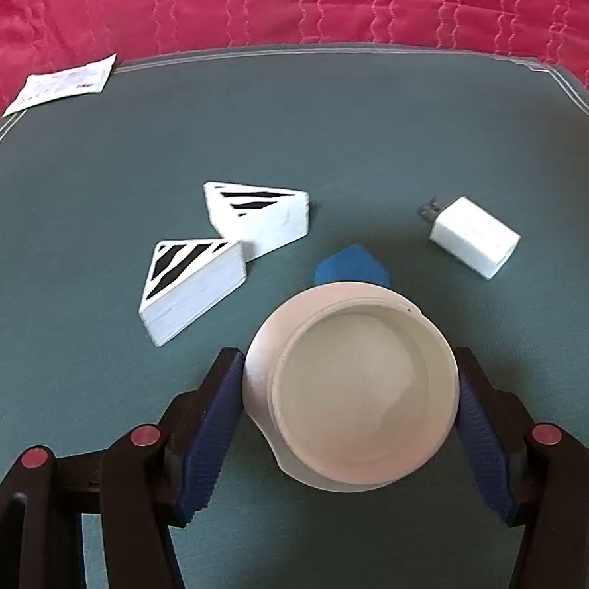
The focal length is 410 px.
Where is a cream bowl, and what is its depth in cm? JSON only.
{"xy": [357, 395], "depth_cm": 10.5}
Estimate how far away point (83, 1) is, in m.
0.392
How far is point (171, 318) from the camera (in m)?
0.170
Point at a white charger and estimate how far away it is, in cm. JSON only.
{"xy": [473, 238], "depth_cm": 21.4}
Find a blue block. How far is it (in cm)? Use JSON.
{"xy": [352, 266], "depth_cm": 19.8}
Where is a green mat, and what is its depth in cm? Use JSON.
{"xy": [16, 379], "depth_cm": 14.9}
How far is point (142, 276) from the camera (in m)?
0.205
